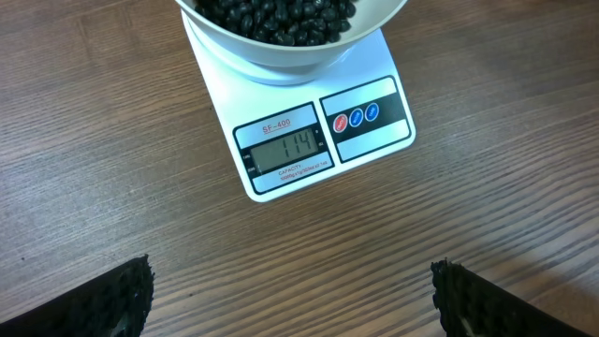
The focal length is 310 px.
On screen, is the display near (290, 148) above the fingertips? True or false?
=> true
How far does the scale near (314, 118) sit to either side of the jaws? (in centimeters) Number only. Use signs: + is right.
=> 1.2
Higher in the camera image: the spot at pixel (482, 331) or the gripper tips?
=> the gripper tips
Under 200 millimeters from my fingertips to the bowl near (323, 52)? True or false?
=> true
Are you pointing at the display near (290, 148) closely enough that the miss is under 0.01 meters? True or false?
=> false
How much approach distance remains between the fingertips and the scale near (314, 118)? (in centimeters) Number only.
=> 16.5
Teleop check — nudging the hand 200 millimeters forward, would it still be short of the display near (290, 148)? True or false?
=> false
